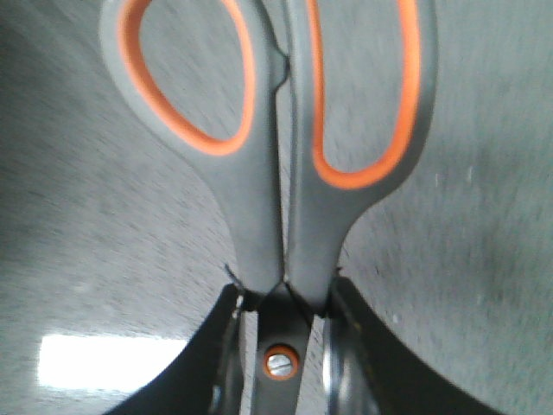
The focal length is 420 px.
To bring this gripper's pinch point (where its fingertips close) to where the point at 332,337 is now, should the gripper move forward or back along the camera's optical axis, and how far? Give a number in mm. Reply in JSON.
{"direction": "back", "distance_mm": 32}

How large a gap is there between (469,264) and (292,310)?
0.241 m

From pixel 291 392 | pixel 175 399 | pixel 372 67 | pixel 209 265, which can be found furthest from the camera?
pixel 372 67

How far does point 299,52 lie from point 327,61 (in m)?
0.258

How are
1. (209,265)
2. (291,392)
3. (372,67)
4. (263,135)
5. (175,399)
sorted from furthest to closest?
(372,67)
(209,265)
(291,392)
(263,135)
(175,399)

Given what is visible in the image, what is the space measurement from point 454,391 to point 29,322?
31.5 centimetres

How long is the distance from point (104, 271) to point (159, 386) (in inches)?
10.26

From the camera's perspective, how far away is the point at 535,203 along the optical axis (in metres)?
0.314

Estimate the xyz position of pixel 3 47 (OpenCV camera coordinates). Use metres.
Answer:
(-0.218, -0.118, 0.335)

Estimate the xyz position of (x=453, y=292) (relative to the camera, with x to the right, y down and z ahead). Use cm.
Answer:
(12.4, 6.7, 30.5)

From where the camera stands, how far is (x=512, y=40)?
1.094ft

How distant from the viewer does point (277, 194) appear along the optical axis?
0.326 feet

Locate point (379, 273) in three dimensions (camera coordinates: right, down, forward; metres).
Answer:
(0.072, 0.054, 0.306)

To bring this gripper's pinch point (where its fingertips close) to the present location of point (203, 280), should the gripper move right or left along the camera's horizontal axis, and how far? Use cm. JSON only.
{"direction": "left", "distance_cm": 5.6}

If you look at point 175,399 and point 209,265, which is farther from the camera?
point 209,265

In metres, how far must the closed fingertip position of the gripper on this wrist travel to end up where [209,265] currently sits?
0.198

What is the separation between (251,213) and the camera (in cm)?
9.9

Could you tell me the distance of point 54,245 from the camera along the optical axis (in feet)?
1.016

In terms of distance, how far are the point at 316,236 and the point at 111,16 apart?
0.064 meters

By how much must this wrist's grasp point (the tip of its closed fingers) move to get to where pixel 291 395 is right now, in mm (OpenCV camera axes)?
(3, 23, 1)

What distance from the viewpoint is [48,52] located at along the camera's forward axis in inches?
13.15

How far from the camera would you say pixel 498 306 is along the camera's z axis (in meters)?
0.303

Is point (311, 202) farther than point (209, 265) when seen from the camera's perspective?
No

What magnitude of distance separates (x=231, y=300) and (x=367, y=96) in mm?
261

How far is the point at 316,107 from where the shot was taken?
0.091m

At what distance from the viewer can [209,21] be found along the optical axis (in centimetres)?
33.8

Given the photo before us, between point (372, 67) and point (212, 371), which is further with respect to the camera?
point (372, 67)
